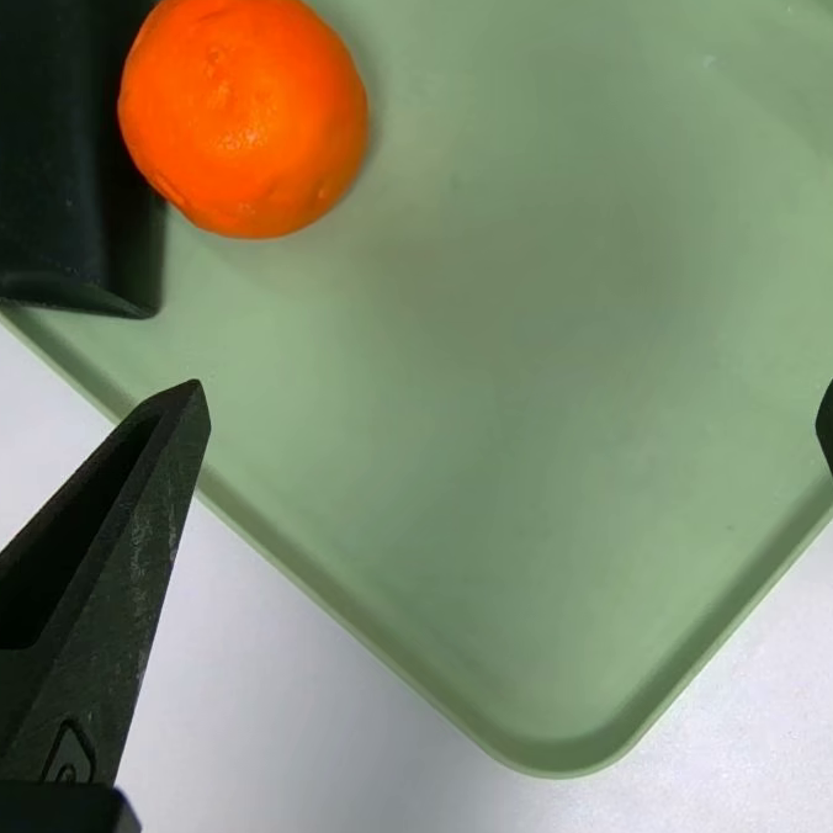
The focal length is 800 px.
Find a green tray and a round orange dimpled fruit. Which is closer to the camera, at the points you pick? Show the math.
Green tray: pixel (700, 205), depth ≈ 27.1 cm
Round orange dimpled fruit: pixel (240, 100), depth ≈ 21.6 cm
Comparison: 21.6 < 27.1
Closer to the camera: round orange dimpled fruit
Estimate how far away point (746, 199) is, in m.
0.270
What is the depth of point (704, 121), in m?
0.272
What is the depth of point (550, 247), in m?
0.277
